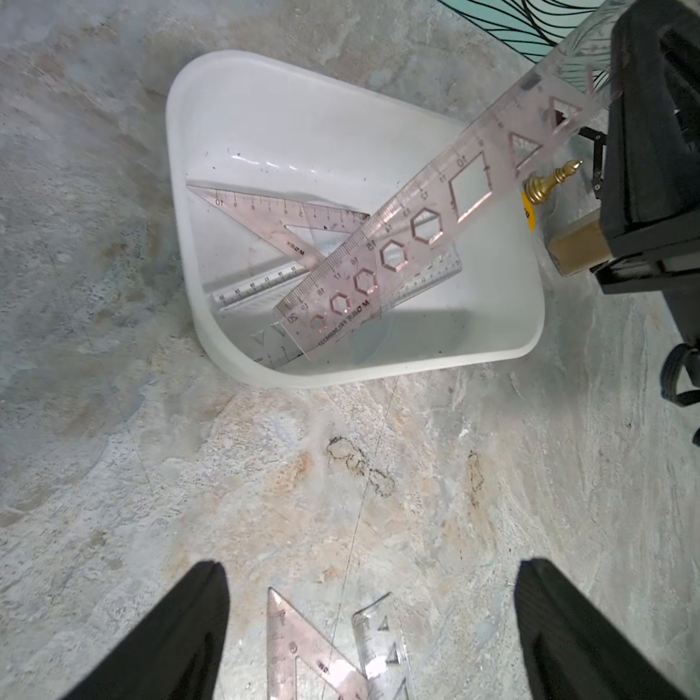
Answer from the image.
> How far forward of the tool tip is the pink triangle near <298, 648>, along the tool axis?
Approximately 2.5 in.
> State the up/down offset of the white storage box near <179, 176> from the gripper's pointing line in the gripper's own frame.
3.0 in up.
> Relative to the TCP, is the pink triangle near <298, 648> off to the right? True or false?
False.
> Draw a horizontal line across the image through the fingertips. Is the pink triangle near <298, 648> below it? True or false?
True.
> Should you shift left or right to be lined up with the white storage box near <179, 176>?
Left.
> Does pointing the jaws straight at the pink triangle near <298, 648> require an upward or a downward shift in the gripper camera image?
Down.
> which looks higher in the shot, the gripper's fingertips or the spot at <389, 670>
The gripper's fingertips.
